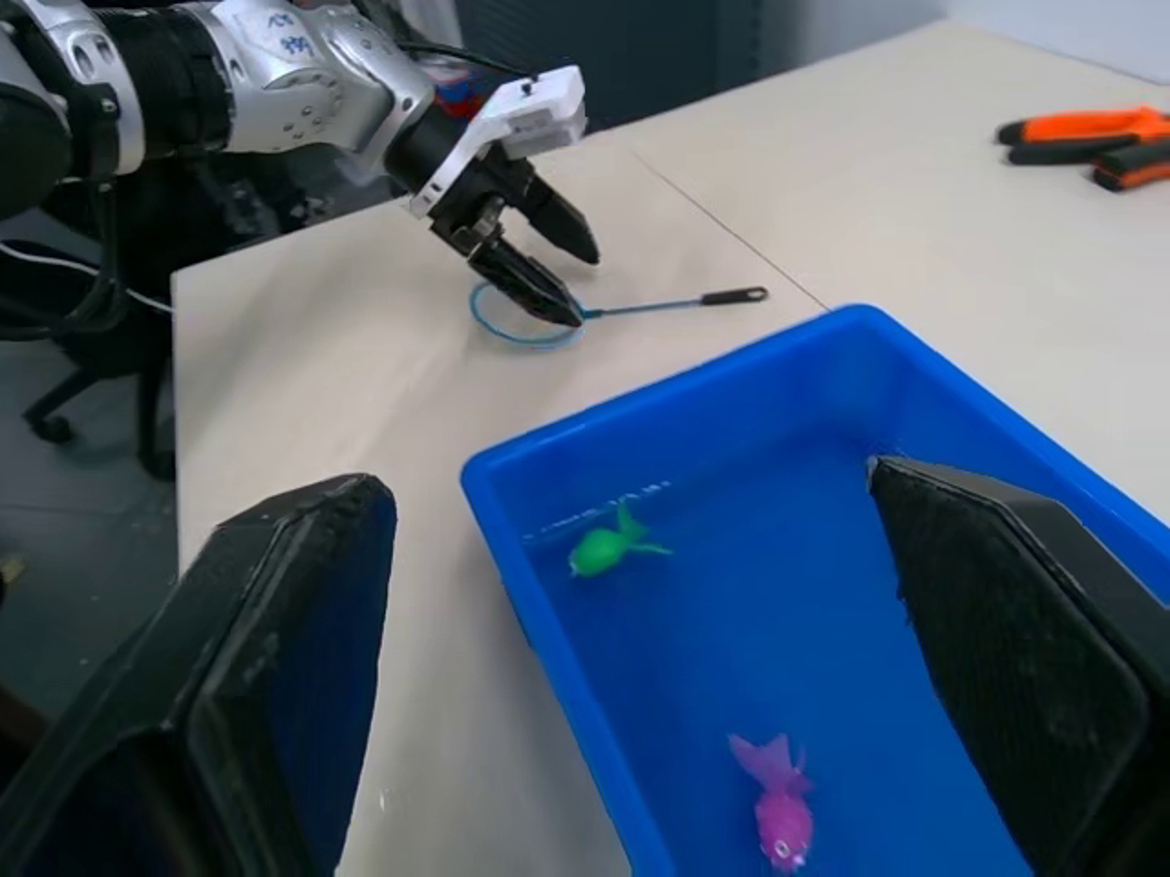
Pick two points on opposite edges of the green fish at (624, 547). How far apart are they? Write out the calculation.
Physical size ≈ 3.2 cm
Edge pixels: (596, 575), (645, 528)
Size in the image = √((645 - 596)² + (575 - 528)²) = 68 px
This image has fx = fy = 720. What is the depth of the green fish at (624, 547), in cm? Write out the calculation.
Distance = focal length × physical size / size in the image = 720 × 3.2 / 68 = 33.9 cm
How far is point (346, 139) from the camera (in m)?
0.383
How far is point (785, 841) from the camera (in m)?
0.224
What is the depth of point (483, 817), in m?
0.263
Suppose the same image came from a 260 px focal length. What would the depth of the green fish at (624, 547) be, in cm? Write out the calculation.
Distance = focal length × physical size / size in the image = 260 × 3.2 / 68 = 12.2 cm
